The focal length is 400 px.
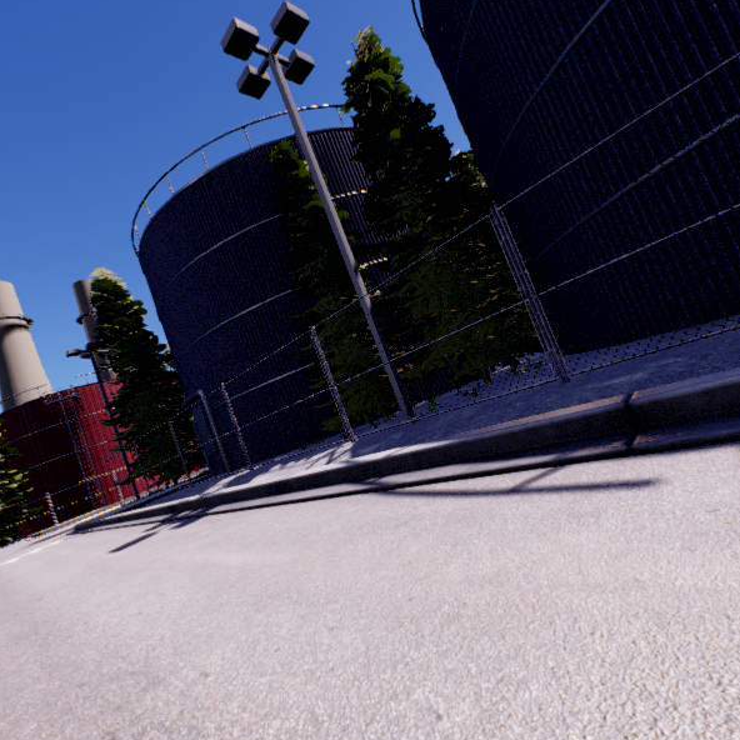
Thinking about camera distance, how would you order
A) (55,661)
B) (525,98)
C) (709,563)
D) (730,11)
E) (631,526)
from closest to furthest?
(709,563) → (631,526) → (55,661) → (730,11) → (525,98)

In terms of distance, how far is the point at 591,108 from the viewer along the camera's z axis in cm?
820

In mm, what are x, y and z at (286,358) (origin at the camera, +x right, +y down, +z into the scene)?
(-3395, -475, 16112)

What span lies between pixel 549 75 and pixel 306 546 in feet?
34.5

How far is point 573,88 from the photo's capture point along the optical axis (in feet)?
27.6

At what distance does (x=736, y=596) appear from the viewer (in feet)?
4.29

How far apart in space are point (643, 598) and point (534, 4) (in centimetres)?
1141

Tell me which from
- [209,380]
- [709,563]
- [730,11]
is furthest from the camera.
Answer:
[209,380]

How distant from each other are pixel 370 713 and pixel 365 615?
0.63m

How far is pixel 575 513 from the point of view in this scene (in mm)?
2264

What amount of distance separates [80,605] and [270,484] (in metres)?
2.86

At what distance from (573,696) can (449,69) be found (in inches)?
622

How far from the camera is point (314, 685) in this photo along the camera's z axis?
1598 mm

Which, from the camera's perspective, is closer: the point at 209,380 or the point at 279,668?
the point at 279,668

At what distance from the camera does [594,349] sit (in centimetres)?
1053

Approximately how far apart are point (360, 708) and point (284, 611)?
1091mm

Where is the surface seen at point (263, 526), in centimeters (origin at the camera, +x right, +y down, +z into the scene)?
(-131, 191, 481)

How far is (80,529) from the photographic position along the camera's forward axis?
1760cm

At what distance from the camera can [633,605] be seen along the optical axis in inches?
56.1

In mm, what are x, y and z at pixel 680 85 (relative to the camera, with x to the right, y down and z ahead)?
(5176, -4748, 6873)

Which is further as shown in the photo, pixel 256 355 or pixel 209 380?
pixel 209 380

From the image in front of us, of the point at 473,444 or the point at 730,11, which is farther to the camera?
the point at 730,11

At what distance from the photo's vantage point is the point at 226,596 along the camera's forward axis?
9.60ft
